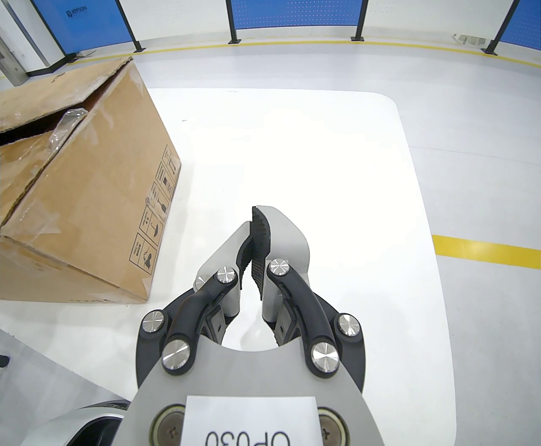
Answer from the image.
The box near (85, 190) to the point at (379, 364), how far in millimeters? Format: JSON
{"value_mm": 289}

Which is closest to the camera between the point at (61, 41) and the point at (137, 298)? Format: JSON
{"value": "point at (137, 298)"}

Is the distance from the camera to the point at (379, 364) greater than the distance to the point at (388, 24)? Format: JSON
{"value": false}

